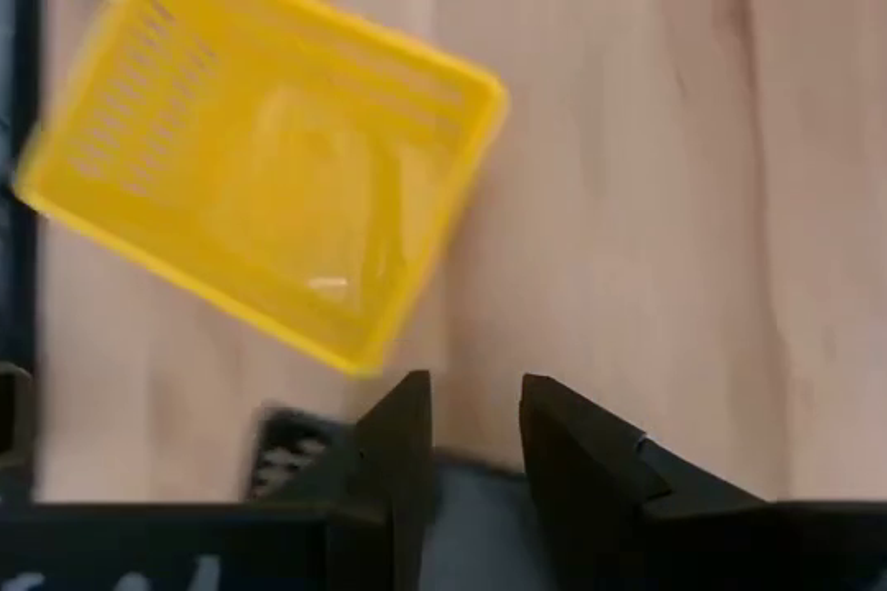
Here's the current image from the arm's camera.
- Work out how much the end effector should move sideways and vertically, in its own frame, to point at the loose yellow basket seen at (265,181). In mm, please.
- 88mm to the left, then 20mm up
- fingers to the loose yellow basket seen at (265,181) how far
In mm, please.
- 177mm
